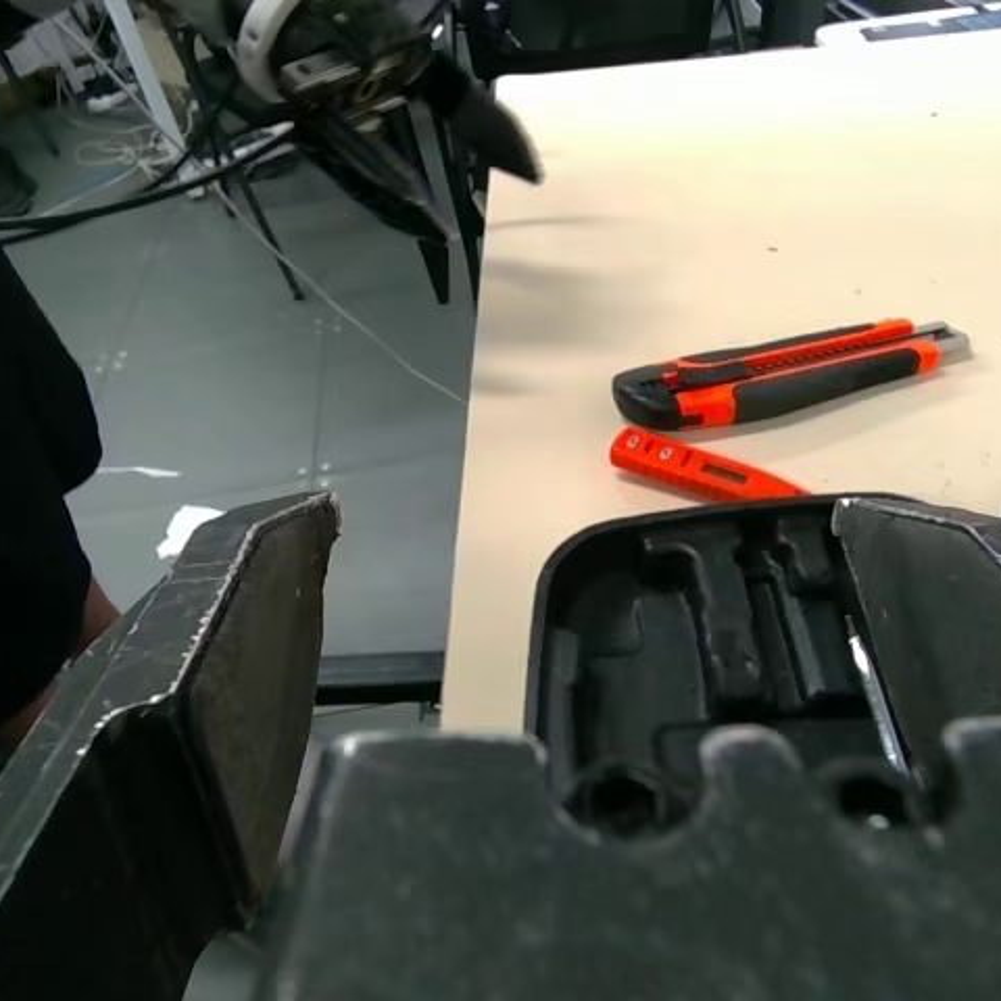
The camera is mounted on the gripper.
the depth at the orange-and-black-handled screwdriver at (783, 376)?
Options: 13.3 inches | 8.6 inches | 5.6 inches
13.3 inches
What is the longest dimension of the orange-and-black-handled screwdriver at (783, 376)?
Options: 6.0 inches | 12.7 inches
6.0 inches
